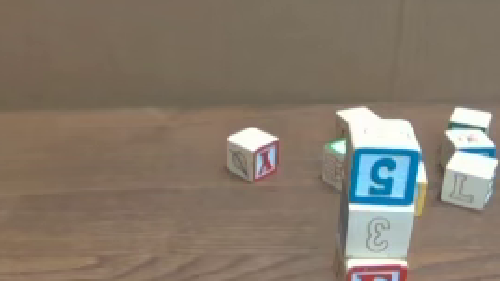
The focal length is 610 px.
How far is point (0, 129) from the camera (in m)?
0.591
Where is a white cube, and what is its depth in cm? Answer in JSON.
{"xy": [473, 120], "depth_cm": 49.6}
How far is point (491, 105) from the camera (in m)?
0.599
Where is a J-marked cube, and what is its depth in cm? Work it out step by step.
Pixel: (250, 146)
Edges: (252, 129), (252, 181)
Size in the image = 181 - 129 = 52 px
Actual size ≈ 4.2 cm
Distance = focal length · actual size / size in the image = 610 · 4.2 / 52 = 49.3 cm
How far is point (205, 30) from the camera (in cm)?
59.6
